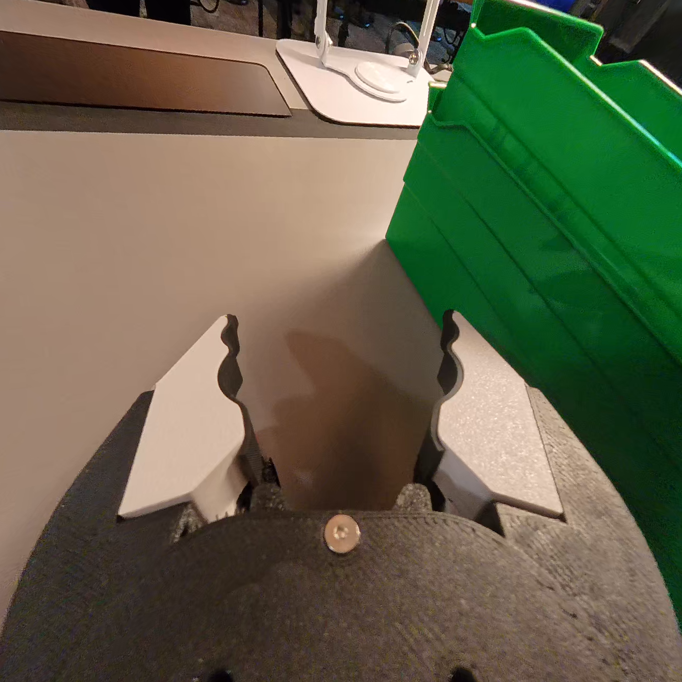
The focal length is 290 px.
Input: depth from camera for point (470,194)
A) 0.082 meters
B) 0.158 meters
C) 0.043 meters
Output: B)
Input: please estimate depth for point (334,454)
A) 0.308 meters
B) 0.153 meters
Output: B)
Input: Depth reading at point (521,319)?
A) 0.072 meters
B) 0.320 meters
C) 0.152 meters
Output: C)
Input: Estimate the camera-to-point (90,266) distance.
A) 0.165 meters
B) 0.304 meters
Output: A)
